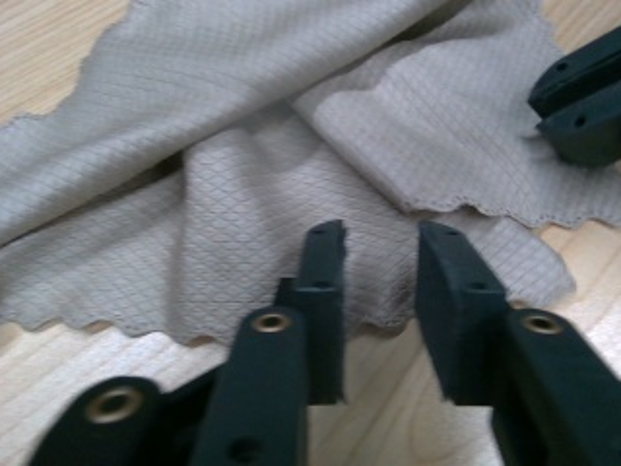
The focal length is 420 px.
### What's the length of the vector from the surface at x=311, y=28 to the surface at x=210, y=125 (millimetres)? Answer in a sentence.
The direct distance between the surface at x=311, y=28 and the surface at x=210, y=125 works out to 44 mm.

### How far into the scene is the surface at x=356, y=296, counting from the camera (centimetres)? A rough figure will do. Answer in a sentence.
The camera sees the surface at x=356, y=296 at a depth of 10 cm.

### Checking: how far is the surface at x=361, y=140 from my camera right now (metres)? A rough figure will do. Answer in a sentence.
Along the camera's viewing axis, the surface at x=361, y=140 is 0.11 m out.

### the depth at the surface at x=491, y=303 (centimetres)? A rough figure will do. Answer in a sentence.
Measured from the camera, the surface at x=491, y=303 is 7 cm away.

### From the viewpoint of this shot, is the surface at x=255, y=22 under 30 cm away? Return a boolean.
true

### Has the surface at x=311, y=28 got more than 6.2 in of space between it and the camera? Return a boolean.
false

